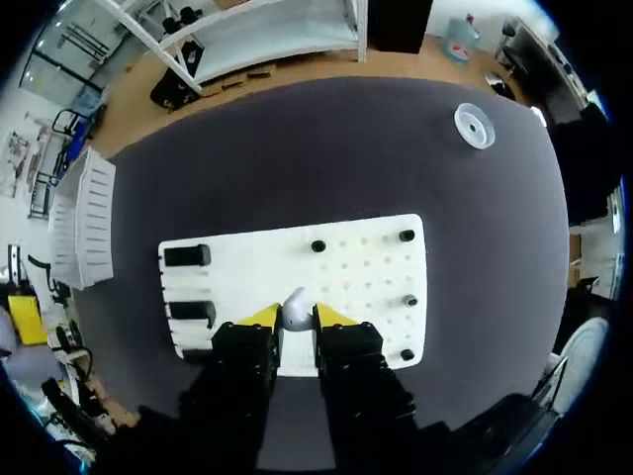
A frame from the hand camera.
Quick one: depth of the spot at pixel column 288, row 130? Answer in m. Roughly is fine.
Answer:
Estimated at 0.21 meters.
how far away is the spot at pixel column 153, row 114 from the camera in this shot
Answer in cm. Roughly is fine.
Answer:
About 125 centimeters from the camera.
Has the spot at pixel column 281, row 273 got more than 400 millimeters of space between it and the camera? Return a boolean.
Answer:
False
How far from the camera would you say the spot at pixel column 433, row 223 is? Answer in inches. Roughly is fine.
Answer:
Close to 7 inches.
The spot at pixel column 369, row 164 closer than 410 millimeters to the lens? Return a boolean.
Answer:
True
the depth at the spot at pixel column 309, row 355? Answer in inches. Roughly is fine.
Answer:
About 7 inches.
